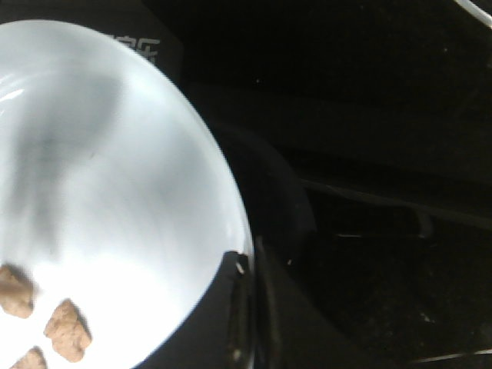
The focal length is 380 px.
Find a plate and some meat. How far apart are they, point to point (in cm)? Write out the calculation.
Plate: pixel (121, 209), depth ≈ 13.9 cm
Meat: pixel (71, 338), depth ≈ 13.8 cm
Gap across the image ≈ 5.0 cm
Depth gap = 13.9 - 13.8 = 0.1 cm
Distance = √(gap across the image² + depth gap²) = √(5.0² + 0.1²) = 5.0 cm
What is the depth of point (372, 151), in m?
0.160
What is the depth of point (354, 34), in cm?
16.9
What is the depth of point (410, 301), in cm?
14.8
